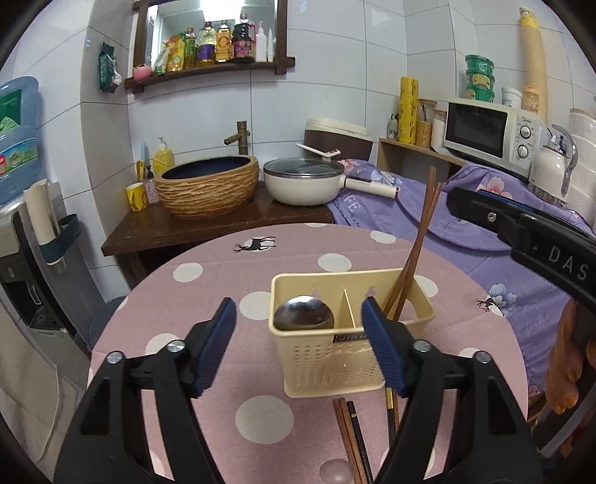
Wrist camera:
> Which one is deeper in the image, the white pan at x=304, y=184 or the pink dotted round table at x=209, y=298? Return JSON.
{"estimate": "white pan"}
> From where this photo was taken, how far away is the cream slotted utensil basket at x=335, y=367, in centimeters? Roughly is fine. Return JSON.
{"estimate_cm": 19}
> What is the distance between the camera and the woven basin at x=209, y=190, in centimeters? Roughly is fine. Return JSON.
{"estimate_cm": 62}
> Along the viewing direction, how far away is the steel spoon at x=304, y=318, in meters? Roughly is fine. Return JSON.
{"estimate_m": 0.16}
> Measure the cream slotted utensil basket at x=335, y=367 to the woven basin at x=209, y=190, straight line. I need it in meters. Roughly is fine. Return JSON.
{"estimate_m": 0.58}
